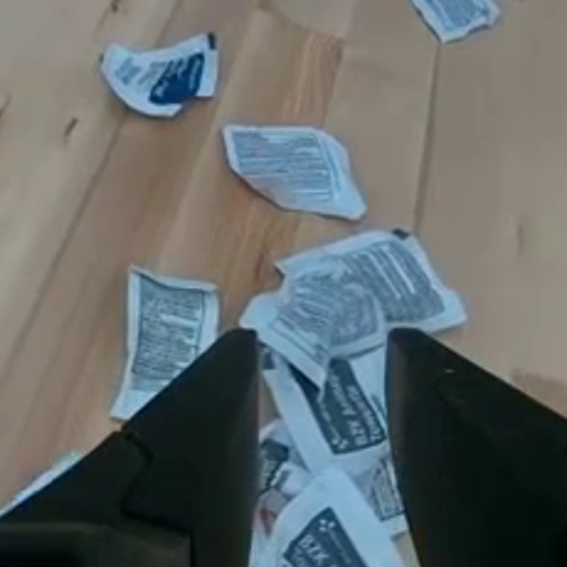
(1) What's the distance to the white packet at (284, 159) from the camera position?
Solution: Looks like 31.2 centimeters.
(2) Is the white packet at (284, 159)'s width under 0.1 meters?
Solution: yes
